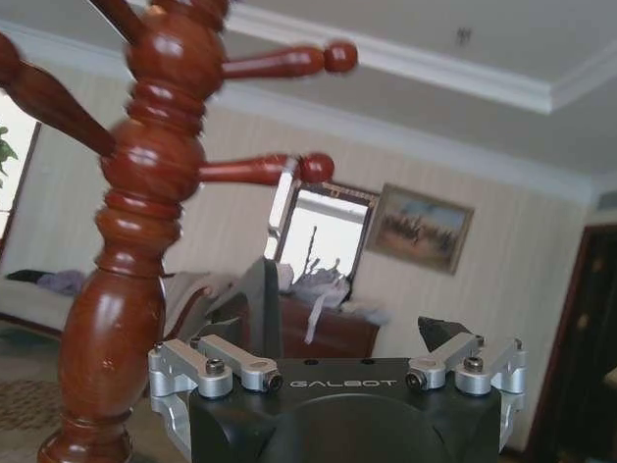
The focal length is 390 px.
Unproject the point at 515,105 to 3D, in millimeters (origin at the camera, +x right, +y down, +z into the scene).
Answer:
(1306, -796, 2426)

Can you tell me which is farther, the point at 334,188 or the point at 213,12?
the point at 334,188

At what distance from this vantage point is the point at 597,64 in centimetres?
196.2

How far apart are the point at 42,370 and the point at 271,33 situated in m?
2.70

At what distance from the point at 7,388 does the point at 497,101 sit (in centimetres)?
348.6

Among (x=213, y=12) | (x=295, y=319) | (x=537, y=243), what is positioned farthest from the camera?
(x=537, y=243)

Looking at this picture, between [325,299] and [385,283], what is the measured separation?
0.72 m

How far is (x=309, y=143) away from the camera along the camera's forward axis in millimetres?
3443

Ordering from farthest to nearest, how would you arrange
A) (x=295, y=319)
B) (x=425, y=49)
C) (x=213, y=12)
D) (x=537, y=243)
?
(x=537, y=243) → (x=295, y=319) → (x=425, y=49) → (x=213, y=12)

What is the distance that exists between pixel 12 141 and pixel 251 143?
2.33 metres

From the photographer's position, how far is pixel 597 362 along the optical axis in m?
3.04

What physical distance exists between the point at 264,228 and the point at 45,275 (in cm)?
182.9

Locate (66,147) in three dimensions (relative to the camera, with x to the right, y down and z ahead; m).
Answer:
(-2.200, -0.762, 3.506)

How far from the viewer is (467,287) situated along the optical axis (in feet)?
11.00

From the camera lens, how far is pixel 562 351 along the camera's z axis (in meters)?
3.19

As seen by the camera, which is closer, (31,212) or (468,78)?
(468,78)

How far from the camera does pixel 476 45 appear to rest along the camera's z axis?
2149mm

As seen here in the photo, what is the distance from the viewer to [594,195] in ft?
10.76

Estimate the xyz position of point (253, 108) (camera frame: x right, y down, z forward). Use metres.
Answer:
(-0.490, -1.101, 3.470)

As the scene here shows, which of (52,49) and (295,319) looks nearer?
(295,319)

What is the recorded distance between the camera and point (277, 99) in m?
3.47

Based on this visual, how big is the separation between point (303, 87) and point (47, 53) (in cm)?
243.9

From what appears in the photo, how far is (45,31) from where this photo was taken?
3410 millimetres
